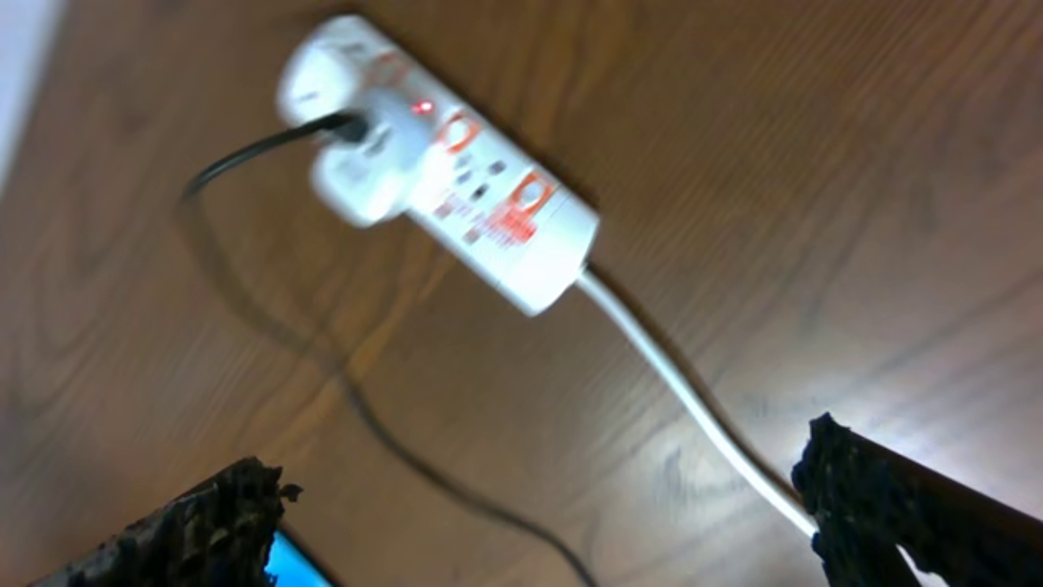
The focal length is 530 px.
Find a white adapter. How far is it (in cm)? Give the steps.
Pixel: (435, 168)
Endpoints: (288, 65), (563, 290)
Size in pixels = √((563 − 288)² + (290 − 65)²) = 355 px
True size ≈ 20.8 cm
Depth = focal length × true size / size in pixels = 530 × 20.8 / 355 = 31.1 cm
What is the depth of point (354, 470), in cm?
40.1
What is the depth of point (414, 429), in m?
0.38
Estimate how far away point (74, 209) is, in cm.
42.4
